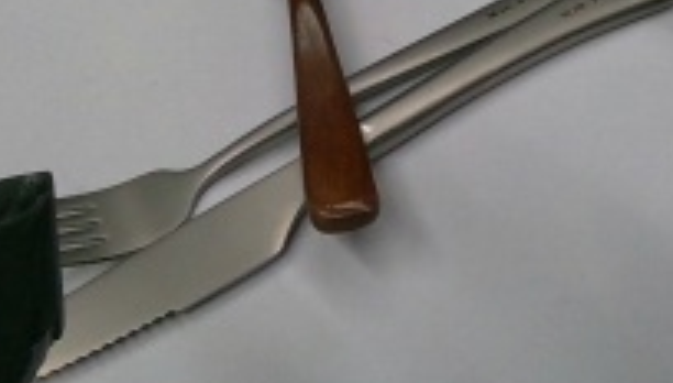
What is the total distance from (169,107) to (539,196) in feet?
0.348

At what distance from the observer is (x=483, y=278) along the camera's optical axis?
0.157m

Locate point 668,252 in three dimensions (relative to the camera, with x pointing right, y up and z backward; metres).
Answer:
(0.070, -0.013, -0.154)

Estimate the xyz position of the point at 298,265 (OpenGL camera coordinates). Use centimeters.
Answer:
(-0.9, -1.7, -16.7)

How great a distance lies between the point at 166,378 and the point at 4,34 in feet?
0.494

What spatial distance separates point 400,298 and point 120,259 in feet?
0.228

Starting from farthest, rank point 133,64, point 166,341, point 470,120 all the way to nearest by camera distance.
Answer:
point 133,64
point 470,120
point 166,341

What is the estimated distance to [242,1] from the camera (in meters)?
0.232

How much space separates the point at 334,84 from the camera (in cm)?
18.2

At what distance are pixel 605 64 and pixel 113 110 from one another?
0.139m

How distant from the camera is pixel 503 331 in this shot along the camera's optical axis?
14.9 cm

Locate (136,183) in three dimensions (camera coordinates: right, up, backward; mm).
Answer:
(-52, 2, -188)

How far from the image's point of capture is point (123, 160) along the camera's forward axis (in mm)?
197

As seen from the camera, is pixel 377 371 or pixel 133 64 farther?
pixel 133 64

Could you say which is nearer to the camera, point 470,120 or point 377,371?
point 377,371

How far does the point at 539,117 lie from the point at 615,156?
0.021m

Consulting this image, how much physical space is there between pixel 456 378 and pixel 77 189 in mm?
112

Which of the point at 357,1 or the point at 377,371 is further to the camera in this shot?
the point at 357,1

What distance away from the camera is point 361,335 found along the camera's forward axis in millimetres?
154

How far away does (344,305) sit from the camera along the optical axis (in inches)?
6.25

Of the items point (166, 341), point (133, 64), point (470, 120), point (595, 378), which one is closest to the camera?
point (595, 378)

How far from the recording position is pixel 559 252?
158mm

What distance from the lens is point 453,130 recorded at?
0.603ft
